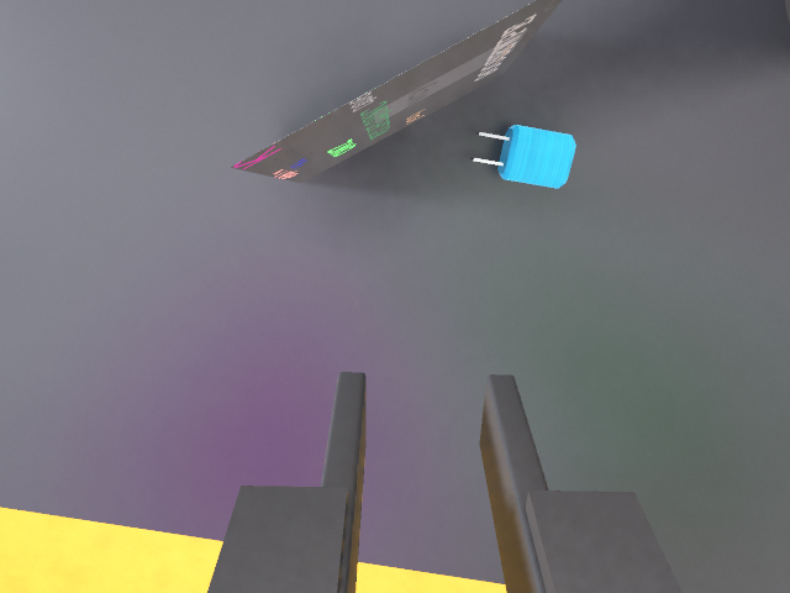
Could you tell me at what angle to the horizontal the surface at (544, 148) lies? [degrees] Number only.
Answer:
2
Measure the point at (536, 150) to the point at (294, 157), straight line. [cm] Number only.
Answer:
13.0
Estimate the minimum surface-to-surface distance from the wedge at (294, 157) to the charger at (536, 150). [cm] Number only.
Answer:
1.9
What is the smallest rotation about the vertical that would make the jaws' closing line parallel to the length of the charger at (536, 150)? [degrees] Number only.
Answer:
9
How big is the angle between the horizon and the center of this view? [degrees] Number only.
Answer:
71
